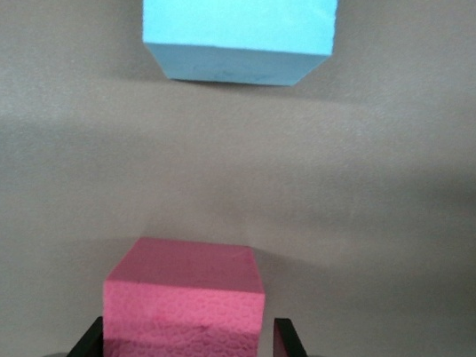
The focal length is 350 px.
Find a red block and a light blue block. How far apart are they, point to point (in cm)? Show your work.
Red block: pixel (185, 334), depth ≈ 12.8 cm
Light blue block: pixel (239, 36), depth ≈ 10.8 cm
Offset across the image ≈ 10.3 cm
Depth offset = 12.8 - 10.8 = 2.0 cm
Straight-line distance = √(offset across the image² + depth offset²) = √(10.3² + 2.0²) = 10.5 cm
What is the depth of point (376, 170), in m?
0.17
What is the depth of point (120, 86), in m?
0.17
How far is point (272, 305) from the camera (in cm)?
18.9
